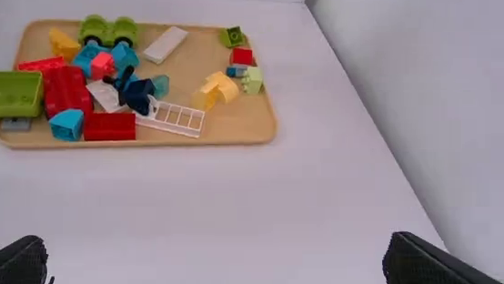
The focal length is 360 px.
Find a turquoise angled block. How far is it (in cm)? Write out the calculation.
Pixel: (65, 124)
Endpoints: (50, 125), (82, 125)
Span in the image = 82 - 50 = 32 px
True span ≈ 3.7 cm
Distance = focal length · true span / span in the image = 360 · 3.7 / 32 = 41.6 cm
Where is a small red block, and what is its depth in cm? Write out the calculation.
Pixel: (100, 126)
Endpoints: (84, 126), (135, 126)
Span in the image = 135 - 84 = 51 px
True span ≈ 6.3 cm
Distance = focal length · true span / span in the image = 360 · 6.3 / 51 = 44.5 cm
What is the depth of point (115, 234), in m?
0.39
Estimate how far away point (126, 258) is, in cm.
37.5
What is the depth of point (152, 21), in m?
0.67
